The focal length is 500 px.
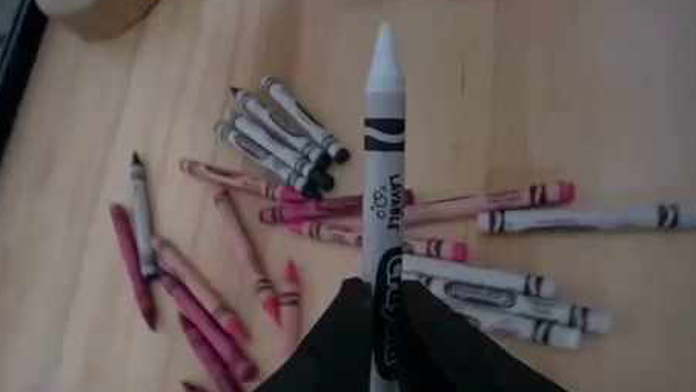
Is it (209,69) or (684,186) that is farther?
(209,69)

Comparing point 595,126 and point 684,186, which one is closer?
point 684,186

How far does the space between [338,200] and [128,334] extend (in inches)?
5.80

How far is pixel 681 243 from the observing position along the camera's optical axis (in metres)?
0.184

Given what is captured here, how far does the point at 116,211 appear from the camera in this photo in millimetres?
310

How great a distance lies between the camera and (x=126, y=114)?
0.347 m

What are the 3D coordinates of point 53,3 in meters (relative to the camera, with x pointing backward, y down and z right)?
(-0.382, -0.147, -0.227)

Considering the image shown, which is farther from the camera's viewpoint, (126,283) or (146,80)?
(146,80)

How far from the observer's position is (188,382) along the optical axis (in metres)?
0.250

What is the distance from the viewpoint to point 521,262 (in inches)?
8.05

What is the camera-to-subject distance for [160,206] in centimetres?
30.2

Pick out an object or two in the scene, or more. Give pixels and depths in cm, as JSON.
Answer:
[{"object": "silvery grey crayon", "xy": [383, 203], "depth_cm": 9.5}]

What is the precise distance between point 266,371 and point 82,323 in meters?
0.138

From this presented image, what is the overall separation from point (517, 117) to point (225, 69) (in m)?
0.186

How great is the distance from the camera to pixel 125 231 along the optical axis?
0.989ft

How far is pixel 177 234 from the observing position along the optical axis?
0.947 feet

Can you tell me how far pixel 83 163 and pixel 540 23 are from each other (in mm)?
305

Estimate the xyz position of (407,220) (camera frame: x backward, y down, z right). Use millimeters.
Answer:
(-228, 11, 27)
